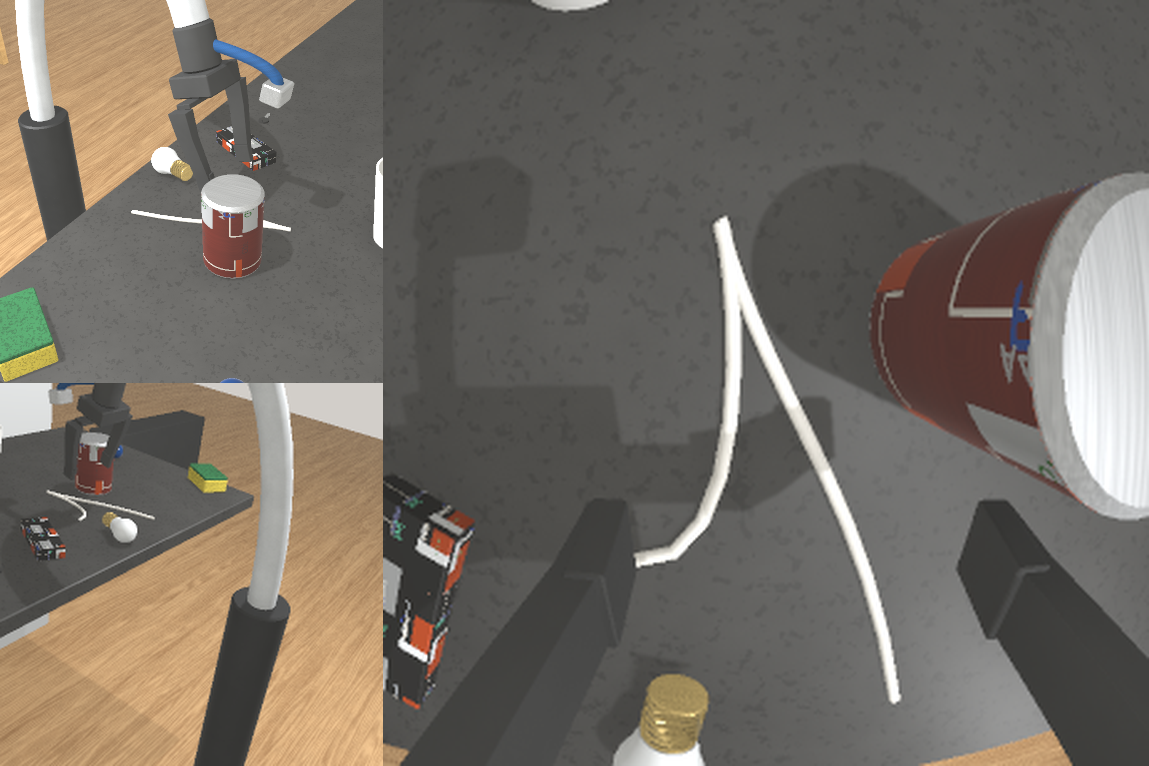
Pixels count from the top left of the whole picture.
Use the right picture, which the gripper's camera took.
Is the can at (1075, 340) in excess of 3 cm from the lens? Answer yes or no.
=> yes
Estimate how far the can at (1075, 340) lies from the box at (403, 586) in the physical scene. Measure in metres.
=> 0.235 m
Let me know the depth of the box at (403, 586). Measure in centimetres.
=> 16.0 cm
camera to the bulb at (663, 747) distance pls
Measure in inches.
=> 6.6 in
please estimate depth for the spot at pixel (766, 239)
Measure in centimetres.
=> 18.0 cm
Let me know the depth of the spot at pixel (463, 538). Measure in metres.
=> 0.173 m
